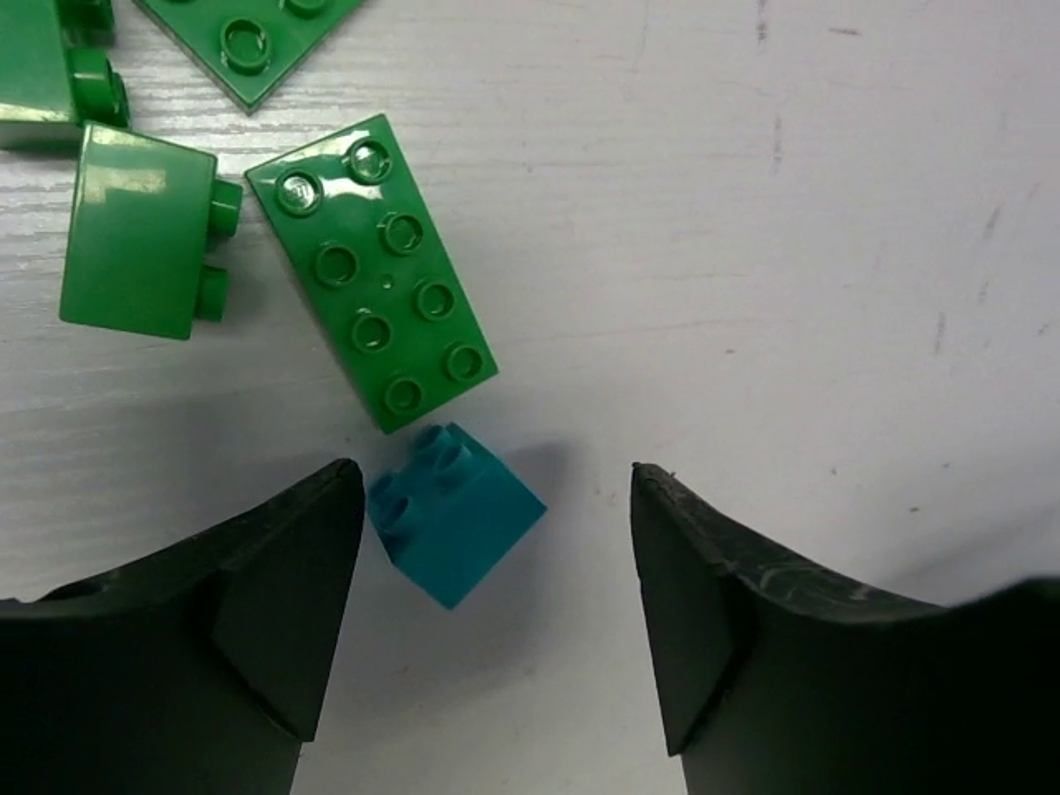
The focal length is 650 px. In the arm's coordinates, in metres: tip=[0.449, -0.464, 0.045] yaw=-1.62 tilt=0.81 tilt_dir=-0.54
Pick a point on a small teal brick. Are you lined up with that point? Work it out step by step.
Small teal brick: pixel (451, 514)
Going straight down, the gripper lands at: (494, 476)
Offset right in the picture: about -0.013 m
Offset up in the picture: about -0.004 m
Picture right, in the arm's axes = (cos(yaw), sin(yaw)) = (cos(-1.62), sin(-1.62)) = (-0.049, -0.999)
Picture up, in the arm's axes = (-sin(yaw), cos(yaw)) = (0.999, -0.049)
Move = offset right * picture right + offset up * picture up = -0.013 * (-0.049, -0.999) + (-0.004) * (0.999, -0.049) = (-0.003, 0.013) m
New position = tip + move = (0.449, -0.464) + (-0.003, 0.013) = (0.446, -0.451) m
Length of the move = sqrt((-0.003)^2 + 0.013^2) = 0.013 m
Lined up (within 0.02 m)? 0.013 < 0.02, so yes
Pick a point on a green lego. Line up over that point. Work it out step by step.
Green lego: pixel (340, 197)
Going straight down, the gripper lands at: (494, 476)
Offset right in the picture: about -0.029 m
Offset up in the picture: about 0.062 m
Picture right, in the arm's axes = (cos(yaw), sin(yaw)) = (cos(-1.62), sin(-1.62)) = (-0.049, -0.999)
Picture up, in the arm's axes = (-sin(yaw), cos(yaw)) = (0.999, -0.049)
Move = offset right * picture right + offset up * picture up = -0.029 * (-0.049, -0.999) + 0.062 * (0.999, -0.049) = (0.063, 0.026) m
New position = tip + move = (0.449, -0.464) + (0.063, 0.026) = (0.512, -0.438) m
Length of the move = sqrt(0.063^2 + 0.026^2) = 0.068 m
Lined up already (within 0.02 m)? 0.068 >= 0.02, so no
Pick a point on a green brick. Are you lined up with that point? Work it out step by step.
Green brick: pixel (249, 42)
Going straight down, the gripper lands at: (494, 476)
Offset right in the picture: about -0.045 m
Offset up in the picture: about 0.090 m
Picture right, in the arm's axes = (cos(yaw), sin(yaw)) = (cos(-1.62), sin(-1.62)) = (-0.049, -0.999)
Picture up, in the arm's axes = (-sin(yaw), cos(yaw)) = (0.999, -0.049)
Move = offset right * picture right + offset up * picture up = -0.045 * (-0.049, -0.999) + 0.090 * (0.999, -0.049) = (0.092, 0.041) m
New position = tip + move = (0.449, -0.464) + (0.092, 0.041) = (0.541, -0.423) m
Length of the move = sqrt(0.092^2 + 0.041^2) = 0.101 m
Lined up (within 0.02 m)? 0.101 >= 0.02, so no
